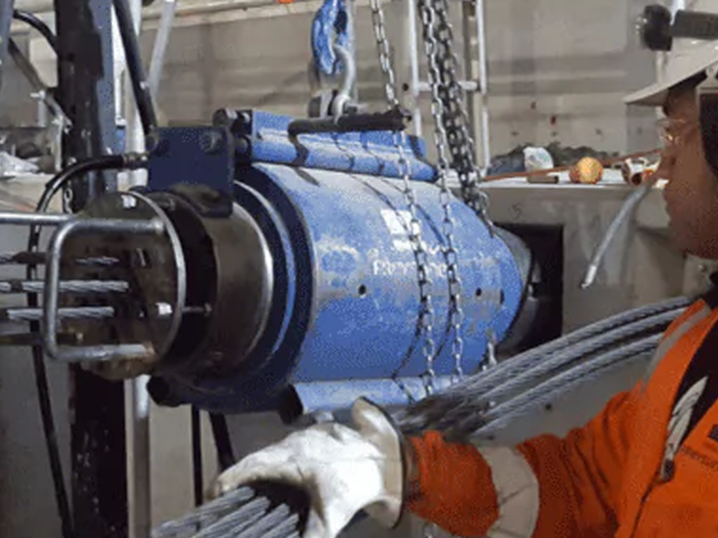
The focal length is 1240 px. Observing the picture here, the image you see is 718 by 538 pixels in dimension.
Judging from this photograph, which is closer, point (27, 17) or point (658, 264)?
point (658, 264)

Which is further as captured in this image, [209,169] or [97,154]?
[97,154]

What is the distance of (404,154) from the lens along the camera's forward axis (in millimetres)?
2545

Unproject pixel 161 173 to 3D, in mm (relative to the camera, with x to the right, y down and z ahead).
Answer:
(-374, -181, 2320)

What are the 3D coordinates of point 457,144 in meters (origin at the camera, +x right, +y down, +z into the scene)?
(0.17, -0.22, 2.24)

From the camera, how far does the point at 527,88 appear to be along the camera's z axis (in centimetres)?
607

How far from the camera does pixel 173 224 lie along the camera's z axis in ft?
6.98

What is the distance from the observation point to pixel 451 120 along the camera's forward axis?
2.19 meters

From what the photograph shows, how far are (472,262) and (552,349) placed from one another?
0.23 m

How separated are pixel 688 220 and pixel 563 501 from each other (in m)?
0.54

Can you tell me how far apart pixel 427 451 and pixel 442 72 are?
0.62 meters

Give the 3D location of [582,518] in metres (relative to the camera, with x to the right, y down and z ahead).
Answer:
(0.37, 0.42, 2.10)

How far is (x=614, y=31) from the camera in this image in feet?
18.9

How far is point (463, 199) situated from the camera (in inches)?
98.7

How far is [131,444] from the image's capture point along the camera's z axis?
3.71 meters

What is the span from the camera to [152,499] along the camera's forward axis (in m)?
3.86

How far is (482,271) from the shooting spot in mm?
2466

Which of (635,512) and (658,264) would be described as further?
(658,264)

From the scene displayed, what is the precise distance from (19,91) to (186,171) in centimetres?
609

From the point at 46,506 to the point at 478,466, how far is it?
9.37 ft

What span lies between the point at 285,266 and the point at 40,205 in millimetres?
831

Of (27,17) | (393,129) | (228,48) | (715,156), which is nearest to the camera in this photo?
(715,156)

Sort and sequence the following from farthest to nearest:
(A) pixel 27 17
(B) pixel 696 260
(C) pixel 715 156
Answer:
1. (A) pixel 27 17
2. (B) pixel 696 260
3. (C) pixel 715 156
